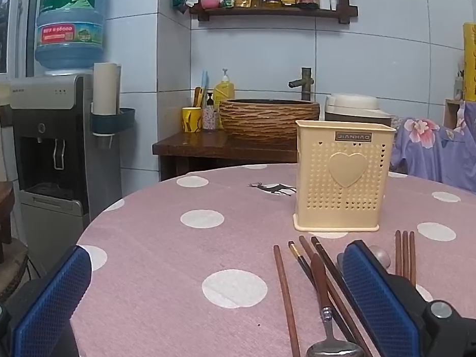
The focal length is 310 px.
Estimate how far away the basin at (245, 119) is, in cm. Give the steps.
Real size ≈ 14.3 cm
Opposite edges: (269, 99), (269, 141)
Apparent size = 141 - 99 = 42 px
Depth = focal length × real size / apparent size = 310 × 14.3 / 42 = 105.5 cm
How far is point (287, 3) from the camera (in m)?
1.246
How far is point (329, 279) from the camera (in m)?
0.310
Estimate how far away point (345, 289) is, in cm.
28.9
